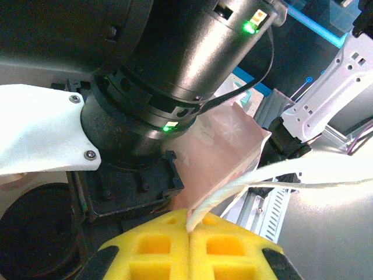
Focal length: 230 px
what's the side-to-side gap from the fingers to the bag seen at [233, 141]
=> 0.043 meters to the right
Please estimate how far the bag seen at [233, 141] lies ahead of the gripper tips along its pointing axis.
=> 0.134 meters
